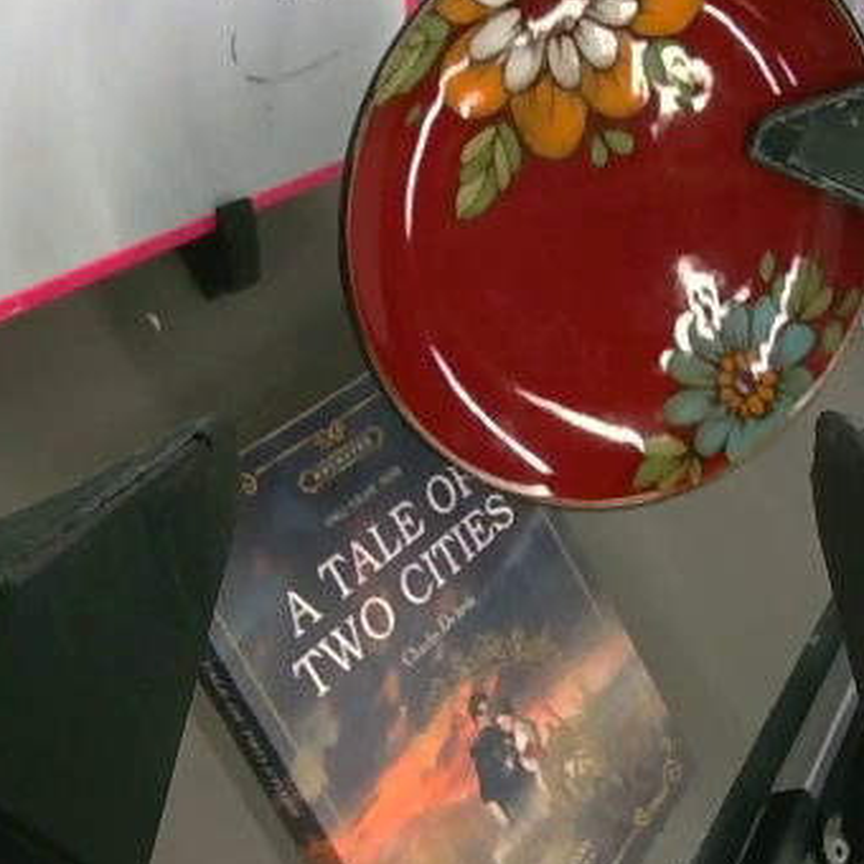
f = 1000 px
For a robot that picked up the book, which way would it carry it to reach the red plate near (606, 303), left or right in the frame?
Right
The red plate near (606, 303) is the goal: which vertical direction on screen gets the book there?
Up
